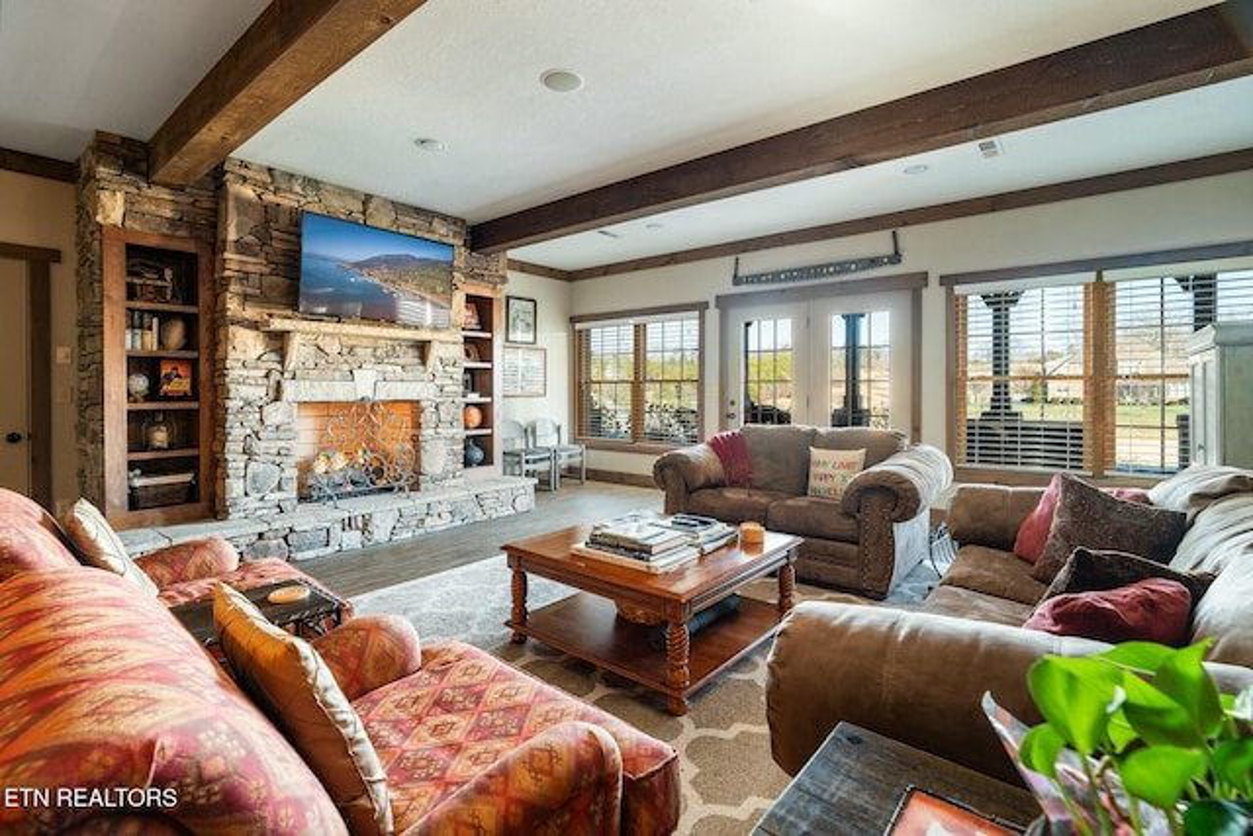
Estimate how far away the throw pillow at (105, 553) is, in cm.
166.8
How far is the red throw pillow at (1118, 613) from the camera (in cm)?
120.9
